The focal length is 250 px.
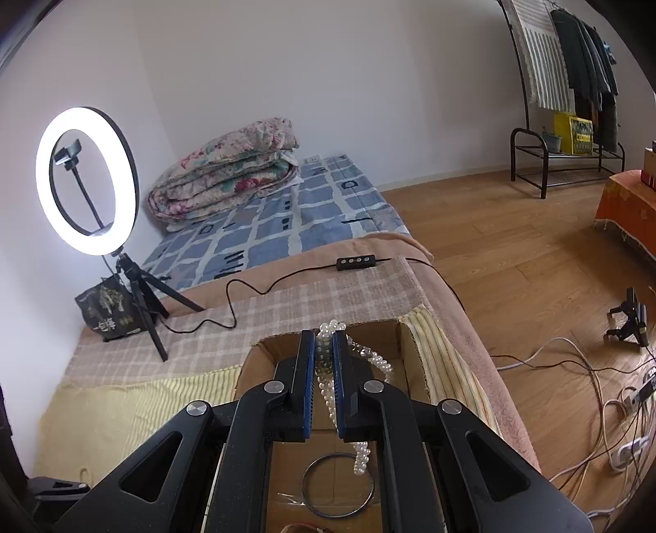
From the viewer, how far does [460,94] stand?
1134 mm

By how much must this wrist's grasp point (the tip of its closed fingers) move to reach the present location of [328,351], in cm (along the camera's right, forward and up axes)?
(0.2, -1.1, -0.1)

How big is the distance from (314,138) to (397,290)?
128.8 centimetres

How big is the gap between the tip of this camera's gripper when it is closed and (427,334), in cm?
20.0

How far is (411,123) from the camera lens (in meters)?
1.289

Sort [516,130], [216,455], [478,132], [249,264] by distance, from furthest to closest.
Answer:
[478,132] → [516,130] → [249,264] → [216,455]

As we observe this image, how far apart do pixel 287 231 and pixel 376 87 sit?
1153mm

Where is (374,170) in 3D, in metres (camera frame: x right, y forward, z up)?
(0.321, 1.472, 0.639)

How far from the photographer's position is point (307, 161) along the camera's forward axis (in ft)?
4.595

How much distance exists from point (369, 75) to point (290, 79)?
0.458 meters

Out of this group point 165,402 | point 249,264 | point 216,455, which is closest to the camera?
point 216,455

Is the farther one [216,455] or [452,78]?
[452,78]

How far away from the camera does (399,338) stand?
248mm

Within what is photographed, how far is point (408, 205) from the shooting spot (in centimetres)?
131.0

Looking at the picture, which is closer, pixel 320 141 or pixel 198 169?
pixel 198 169

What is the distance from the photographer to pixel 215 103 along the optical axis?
115.5 cm

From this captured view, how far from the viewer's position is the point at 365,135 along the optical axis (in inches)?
52.85

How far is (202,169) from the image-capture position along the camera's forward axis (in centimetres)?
92.4

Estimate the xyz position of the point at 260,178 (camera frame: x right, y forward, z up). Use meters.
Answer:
(-0.267, 1.002, 0.399)

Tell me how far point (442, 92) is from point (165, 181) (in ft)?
5.341

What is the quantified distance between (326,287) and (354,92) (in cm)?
132.0

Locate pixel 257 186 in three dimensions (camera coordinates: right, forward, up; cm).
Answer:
(-28.3, 102.0, 37.2)

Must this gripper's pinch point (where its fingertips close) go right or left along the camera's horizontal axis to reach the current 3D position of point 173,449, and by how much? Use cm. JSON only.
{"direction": "left", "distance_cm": 4.5}

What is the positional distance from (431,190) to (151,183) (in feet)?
5.307

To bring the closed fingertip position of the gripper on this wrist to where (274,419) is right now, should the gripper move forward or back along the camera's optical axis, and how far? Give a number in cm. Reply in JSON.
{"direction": "back", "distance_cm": 5.9}

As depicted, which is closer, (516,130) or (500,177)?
(516,130)

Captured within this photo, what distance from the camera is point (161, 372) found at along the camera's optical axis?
0.349m
